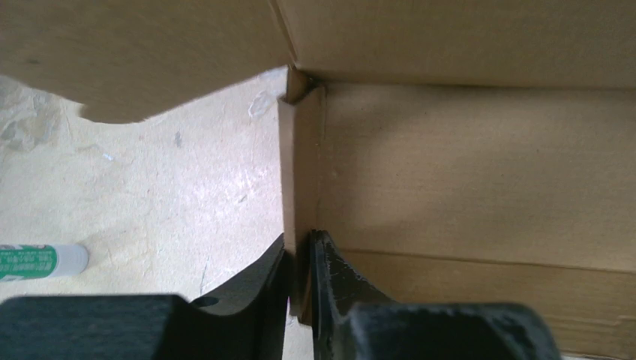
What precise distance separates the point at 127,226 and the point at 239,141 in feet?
0.304

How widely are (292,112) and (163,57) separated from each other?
1.64 inches

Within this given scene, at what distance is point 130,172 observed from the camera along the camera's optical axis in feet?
0.710

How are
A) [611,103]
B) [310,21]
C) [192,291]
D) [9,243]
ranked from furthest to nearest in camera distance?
[9,243], [192,291], [611,103], [310,21]

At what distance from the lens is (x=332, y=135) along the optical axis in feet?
0.457

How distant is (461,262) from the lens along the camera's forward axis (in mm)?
155

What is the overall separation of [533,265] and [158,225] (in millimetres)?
213

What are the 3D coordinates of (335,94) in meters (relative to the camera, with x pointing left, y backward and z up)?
(-0.005, -0.133, 0.036)

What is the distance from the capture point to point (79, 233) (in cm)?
21.4

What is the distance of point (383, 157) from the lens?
0.142 meters

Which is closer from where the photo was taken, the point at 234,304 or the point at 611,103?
the point at 234,304

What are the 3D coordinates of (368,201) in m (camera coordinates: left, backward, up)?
(-0.021, -0.149, -0.009)

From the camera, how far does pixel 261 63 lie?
8.7 centimetres

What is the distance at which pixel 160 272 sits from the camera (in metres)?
0.200

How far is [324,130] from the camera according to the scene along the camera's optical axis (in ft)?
0.457

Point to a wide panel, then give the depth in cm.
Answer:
(480, 173), 14.1 cm

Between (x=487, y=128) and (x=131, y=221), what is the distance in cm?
21.4

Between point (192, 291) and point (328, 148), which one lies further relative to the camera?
point (192, 291)
